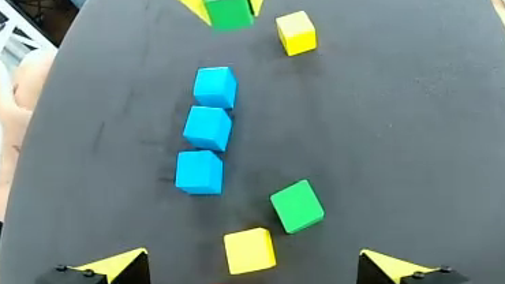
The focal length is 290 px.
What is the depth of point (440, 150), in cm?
21.5
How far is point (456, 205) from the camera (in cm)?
19.5
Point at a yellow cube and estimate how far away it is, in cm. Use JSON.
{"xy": [249, 249], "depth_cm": 19.7}
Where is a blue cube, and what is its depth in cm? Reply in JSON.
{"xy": [216, 82], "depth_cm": 25.5}
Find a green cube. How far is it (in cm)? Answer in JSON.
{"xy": [298, 208], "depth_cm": 20.0}
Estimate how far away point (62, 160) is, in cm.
30.9
